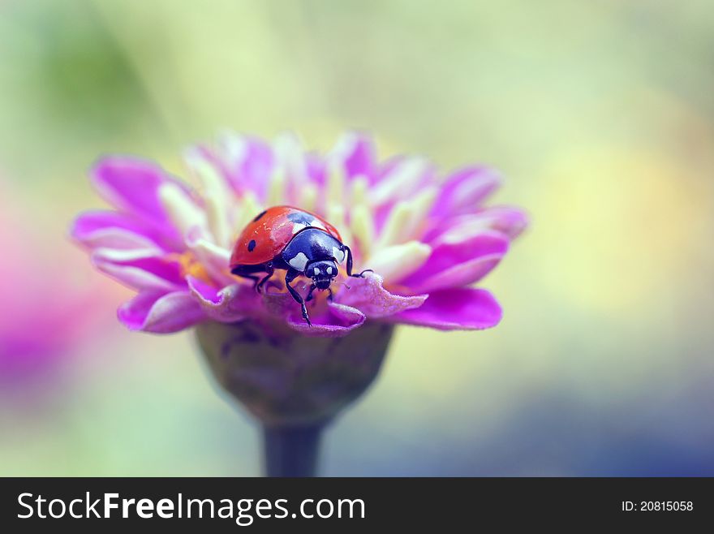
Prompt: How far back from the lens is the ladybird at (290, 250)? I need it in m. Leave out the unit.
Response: 0.063

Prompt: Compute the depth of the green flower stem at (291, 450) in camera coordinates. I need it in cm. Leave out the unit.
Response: 6.9

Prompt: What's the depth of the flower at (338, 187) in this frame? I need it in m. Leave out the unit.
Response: 0.073

